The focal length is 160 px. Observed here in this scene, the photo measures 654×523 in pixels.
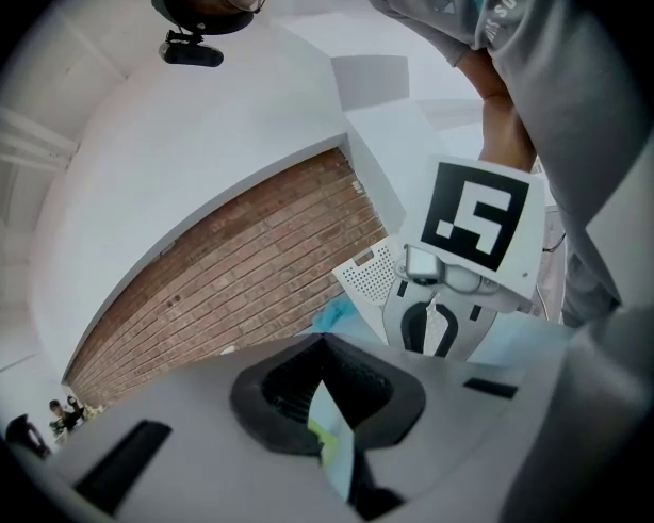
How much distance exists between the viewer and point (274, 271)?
26.31 inches

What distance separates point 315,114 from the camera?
1.674 ft

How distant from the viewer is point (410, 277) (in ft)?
0.35

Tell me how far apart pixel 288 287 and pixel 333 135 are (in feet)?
2.16

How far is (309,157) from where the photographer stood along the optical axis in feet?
1.99

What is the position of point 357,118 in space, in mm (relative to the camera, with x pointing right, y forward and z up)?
(120, 486, 550)

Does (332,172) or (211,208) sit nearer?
(211,208)

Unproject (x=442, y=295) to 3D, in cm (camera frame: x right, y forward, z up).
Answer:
(9.4, 11.3, -2.8)

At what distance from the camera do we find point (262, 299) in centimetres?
66.7

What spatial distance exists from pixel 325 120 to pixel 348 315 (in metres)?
0.81

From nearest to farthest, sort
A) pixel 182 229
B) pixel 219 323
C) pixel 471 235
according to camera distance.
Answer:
pixel 471 235 → pixel 182 229 → pixel 219 323

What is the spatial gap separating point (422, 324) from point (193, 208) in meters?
0.72

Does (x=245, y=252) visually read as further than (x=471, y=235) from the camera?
Yes

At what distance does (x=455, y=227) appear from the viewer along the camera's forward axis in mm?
77

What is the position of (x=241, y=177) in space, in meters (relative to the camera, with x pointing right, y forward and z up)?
(-0.308, 0.492, 0.303)

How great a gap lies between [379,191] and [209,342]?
1.06m

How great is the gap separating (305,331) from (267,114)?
947mm

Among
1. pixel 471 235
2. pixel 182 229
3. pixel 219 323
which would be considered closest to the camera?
pixel 471 235

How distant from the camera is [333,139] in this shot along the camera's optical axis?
552mm

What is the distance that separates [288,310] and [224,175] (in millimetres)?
610

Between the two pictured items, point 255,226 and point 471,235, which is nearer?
point 471,235

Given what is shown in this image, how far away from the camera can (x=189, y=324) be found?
23.97 inches

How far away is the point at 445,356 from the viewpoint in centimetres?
10.7
